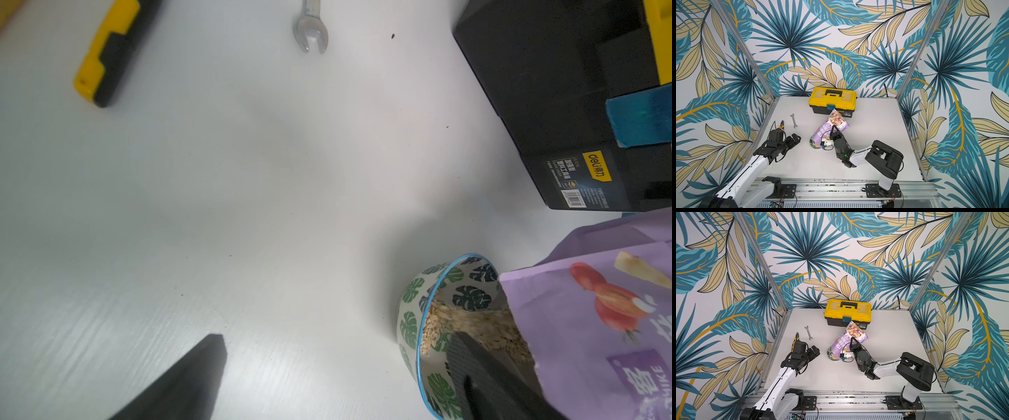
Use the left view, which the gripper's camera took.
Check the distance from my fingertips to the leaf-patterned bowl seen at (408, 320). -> 0.111 m.
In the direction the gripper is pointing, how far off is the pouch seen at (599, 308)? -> 0.035 m.
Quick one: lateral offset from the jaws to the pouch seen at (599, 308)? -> 0.155 m to the right.
